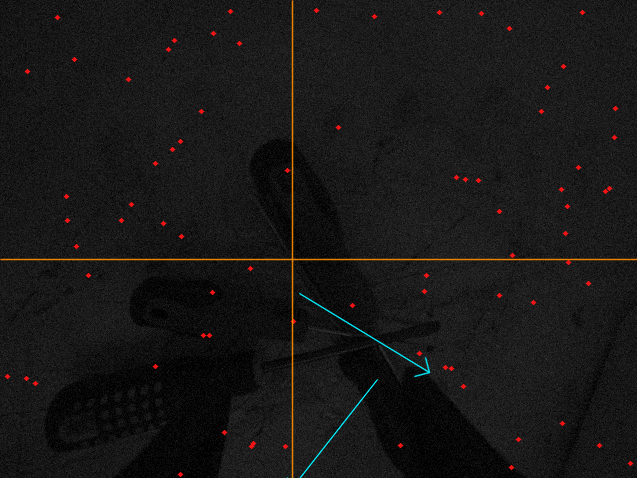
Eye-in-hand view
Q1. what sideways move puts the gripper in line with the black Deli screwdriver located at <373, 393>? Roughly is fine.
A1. Right: 0.03 m.

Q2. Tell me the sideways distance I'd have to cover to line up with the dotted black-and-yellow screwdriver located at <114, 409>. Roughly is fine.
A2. Left: 0.09 m.

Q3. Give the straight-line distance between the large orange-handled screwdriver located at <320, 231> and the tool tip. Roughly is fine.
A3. Approx. 0.06 m.

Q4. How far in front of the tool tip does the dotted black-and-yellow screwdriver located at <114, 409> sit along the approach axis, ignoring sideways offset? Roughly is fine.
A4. Approx. 0.01 m.

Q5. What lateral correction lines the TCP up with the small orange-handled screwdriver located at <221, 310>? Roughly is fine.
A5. Left: 0.05 m.

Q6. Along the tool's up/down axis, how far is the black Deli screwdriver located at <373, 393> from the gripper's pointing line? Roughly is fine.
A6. Down: 0.05 m.

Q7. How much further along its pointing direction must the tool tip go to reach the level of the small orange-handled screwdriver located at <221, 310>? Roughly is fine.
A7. Approx. 0.04 m.

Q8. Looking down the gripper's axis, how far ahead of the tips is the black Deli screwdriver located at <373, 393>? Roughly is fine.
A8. Approx. 0.03 m.

